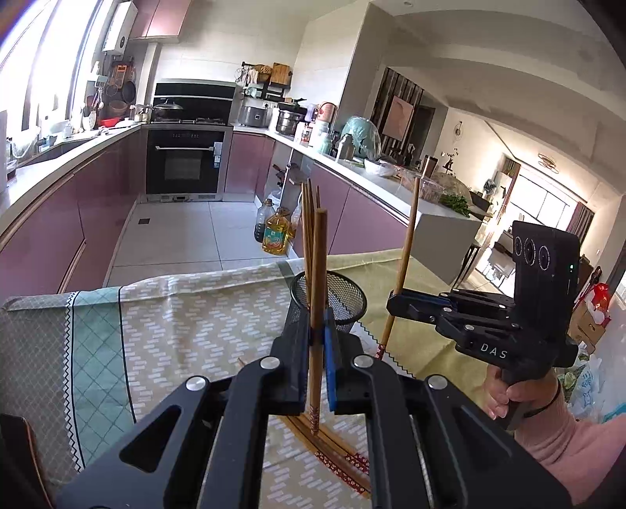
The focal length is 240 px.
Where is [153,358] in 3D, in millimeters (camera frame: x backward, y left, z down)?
(-218, 190, 124)

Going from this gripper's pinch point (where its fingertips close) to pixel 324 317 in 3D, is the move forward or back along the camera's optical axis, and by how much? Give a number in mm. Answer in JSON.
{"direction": "back", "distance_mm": 20}

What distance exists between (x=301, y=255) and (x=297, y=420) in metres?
1.460

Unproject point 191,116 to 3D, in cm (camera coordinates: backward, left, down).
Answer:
(-195.2, 126.6, -140.4)

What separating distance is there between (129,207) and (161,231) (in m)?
0.453

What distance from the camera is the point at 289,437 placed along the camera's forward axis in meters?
0.195

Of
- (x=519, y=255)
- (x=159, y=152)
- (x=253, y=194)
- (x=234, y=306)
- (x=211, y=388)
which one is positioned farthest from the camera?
(x=253, y=194)

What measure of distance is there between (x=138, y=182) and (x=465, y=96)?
4.773 meters

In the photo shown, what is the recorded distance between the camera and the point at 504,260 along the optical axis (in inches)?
138.91

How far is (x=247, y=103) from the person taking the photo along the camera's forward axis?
2254 mm

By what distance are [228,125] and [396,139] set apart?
274.1 cm

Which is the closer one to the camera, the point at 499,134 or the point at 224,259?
the point at 224,259

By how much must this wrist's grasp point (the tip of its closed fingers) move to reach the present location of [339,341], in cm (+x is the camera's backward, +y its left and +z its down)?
(3.5, -1.0, 0.2)

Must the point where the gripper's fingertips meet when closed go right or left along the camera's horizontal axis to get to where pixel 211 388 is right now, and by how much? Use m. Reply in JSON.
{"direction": "left", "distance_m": 0.034}

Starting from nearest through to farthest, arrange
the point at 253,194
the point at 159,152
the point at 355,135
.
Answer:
1. the point at 355,135
2. the point at 159,152
3. the point at 253,194

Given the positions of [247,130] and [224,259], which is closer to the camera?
[224,259]

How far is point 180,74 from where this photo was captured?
1.740 metres

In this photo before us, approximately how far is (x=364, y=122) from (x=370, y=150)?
22.4 centimetres

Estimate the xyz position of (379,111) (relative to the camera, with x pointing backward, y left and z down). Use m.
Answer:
(-3.116, -0.985, -2.159)

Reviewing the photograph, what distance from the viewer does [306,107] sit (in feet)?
5.998

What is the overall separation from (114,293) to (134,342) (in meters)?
0.087

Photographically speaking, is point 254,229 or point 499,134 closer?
point 254,229

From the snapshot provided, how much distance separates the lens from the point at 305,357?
0.084m

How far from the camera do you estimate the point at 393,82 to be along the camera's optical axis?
9.505 ft

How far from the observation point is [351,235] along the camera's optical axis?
3.694ft

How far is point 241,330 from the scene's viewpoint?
30.2 cm

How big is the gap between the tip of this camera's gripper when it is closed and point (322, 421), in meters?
0.176
